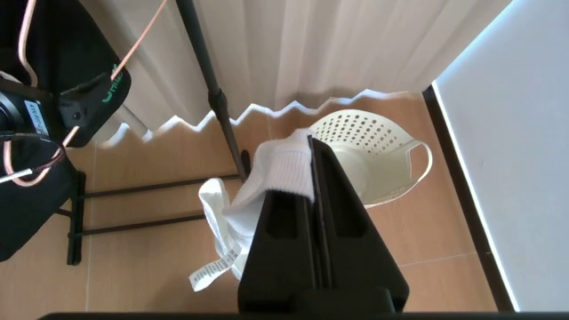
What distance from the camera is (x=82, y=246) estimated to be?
126.2cm

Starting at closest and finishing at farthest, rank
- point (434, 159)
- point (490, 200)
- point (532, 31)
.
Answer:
point (532, 31)
point (490, 200)
point (434, 159)

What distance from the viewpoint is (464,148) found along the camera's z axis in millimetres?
1334

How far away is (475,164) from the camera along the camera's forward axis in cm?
128.9

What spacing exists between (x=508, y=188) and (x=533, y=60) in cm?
48.1

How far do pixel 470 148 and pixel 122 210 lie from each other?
5.268 ft

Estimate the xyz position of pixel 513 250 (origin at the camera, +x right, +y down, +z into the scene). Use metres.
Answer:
(0.923, 0.357, 1.161)

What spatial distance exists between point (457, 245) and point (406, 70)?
85.3cm

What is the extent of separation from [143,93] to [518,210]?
1532 mm

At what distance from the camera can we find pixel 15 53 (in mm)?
483

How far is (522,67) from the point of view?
3.305 feet

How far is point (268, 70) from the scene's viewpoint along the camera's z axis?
1.173 m

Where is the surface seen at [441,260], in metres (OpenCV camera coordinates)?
(0.727, 0.455, 1.336)

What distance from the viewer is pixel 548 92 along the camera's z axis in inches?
36.93

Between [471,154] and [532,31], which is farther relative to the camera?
[471,154]

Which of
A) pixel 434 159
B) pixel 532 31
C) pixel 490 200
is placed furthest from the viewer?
pixel 434 159

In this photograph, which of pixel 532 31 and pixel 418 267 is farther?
pixel 418 267

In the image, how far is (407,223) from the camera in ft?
4.537

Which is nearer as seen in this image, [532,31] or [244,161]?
[532,31]

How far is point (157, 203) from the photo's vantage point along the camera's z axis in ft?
4.388

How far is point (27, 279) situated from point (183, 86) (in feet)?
3.437

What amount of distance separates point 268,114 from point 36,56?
106.6cm

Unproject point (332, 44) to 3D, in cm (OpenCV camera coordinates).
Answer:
(17.7, -42.9, 105.3)
